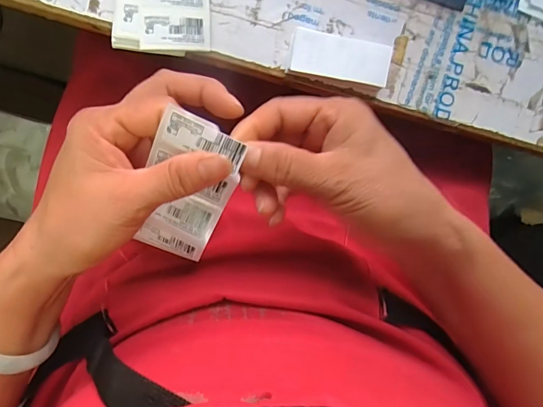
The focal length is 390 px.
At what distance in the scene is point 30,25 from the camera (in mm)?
793

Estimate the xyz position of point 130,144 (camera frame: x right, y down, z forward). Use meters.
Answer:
(-0.079, -0.033, 0.213)

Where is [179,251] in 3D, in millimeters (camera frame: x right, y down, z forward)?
(-59, 31, 246)

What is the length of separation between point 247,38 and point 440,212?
0.638ft

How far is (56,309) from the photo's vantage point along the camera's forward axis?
0.789 feet

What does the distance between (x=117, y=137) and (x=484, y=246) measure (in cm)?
21.6

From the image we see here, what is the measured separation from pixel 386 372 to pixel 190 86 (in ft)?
0.655

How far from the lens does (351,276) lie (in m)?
0.279

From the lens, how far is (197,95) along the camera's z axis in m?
0.225

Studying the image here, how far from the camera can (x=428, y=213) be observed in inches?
8.41

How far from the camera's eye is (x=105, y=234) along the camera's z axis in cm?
19.6

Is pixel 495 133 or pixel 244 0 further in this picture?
pixel 495 133

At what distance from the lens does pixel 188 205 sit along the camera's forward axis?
9.03 inches

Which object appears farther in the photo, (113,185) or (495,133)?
(495,133)

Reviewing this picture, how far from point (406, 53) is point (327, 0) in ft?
0.254

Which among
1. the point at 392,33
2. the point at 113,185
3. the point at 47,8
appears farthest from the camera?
the point at 392,33

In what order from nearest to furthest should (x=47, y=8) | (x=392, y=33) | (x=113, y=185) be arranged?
(x=113, y=185), (x=47, y=8), (x=392, y=33)

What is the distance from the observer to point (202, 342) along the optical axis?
0.792ft

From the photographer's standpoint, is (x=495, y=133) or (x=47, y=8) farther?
(x=495, y=133)

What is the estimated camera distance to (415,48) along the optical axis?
1.065ft

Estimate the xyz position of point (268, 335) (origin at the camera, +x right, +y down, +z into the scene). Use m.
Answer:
(-0.002, 0.082, 0.240)

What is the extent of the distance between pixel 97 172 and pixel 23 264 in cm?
6.5

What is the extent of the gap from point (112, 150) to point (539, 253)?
0.829 metres
